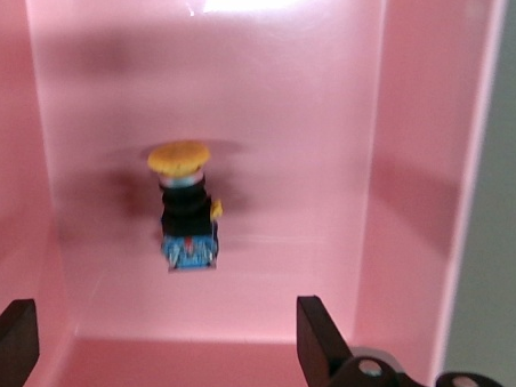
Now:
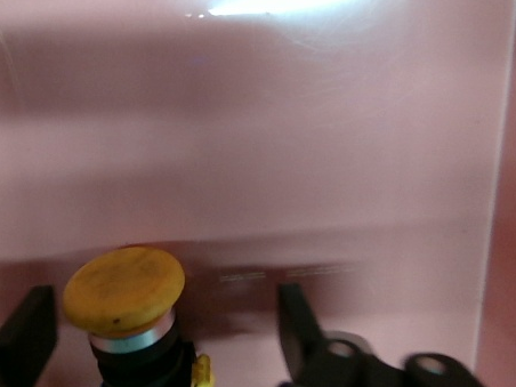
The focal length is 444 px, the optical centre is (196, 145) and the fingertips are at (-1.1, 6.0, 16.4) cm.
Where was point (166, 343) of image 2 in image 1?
[198, 186]
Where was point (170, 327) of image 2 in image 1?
[201, 178]
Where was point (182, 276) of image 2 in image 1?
[208, 155]
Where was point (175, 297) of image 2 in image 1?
[206, 159]
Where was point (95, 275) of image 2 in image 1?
[164, 150]
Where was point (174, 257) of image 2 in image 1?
[204, 144]
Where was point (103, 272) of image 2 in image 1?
[168, 148]
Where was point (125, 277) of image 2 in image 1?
[180, 149]
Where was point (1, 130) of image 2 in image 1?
[113, 80]
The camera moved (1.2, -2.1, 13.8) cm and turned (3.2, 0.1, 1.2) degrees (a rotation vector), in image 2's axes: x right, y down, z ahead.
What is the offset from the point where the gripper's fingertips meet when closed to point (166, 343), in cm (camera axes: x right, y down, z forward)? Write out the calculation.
Match in image 1: (198, 186)
Lens distortion: small
Corrected for the turn = (198, 186) rotated by (-3.2, -0.1, -1.2) degrees = (198, 211)
Disparity in y = 211 - 343 = -132 px
Pixels from centre = 211 - 145 = 66 px
Depth = (focal length · move down - pixels from centre · move ahead) / disparity = (444 · (-2.1) - 66 · 13.8) / (-132) = (-932.4 - 910.8) / (-132) = -1843.2 / (-132) = 14.0 cm
Right of the camera = (x - centre x) · depth / focal length = (166 - 196) · 14.0 / 444 = -0.9 cm
Down from the camera = (y - centre y) · depth / focal length = (343 - 145) · 14.0 / 444 = 6.2 cm
From the fingertips = (right, down, depth) - fingertips = (-0.9, 6.2, 14.0) - (-1.1, 6.0, 16.4) = (0.2, 0.2, -2.4) cm
Between the fingers? yes
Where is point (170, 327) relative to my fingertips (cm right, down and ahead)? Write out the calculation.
Match in image 1: (201, 178)
Lens distortion: small
Corrected for the turn = (201, 178) rotated by (-3.2, -0.1, -1.2) degrees = (201, 203)
Disparity in y = 203 - 327 = -124 px
Pixels from centre = 203 - 145 = 58 px
Depth = (focal length · move down - pixels from centre · move ahead) / disparity = (444 · (-2.1) - 58 · 13.8) / (-124) = (-932.4 - 800.4) / (-124) = -1732.8 / (-124) = 14.0 cm
Right of the camera = (x - centre x) · depth / focal length = (170 - 196) · 14.0 / 444 = -0.8 cm
Down from the camera = (y - centre y) · depth / focal length = (327 - 145) · 14.0 / 444 = 5.7 cm
From the fingertips = (right, down, depth) - fingertips = (-0.8, 5.7, 14.0) - (-1.1, 6.0, 16.4) = (0.3, -0.3, -2.4) cm
Between the fingers? yes
